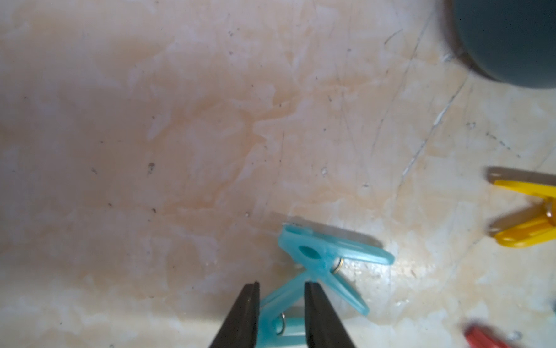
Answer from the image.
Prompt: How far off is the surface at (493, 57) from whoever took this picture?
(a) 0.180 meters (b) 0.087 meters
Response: b

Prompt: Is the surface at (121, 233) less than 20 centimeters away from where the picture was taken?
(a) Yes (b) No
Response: a

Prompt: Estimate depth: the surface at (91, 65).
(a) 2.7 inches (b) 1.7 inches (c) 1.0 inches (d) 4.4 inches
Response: d

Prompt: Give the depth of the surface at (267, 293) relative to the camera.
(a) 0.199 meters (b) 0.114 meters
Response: b

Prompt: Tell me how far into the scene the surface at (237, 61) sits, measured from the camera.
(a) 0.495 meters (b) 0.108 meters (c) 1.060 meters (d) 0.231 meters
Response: b

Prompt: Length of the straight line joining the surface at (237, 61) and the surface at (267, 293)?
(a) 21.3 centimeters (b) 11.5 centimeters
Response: b

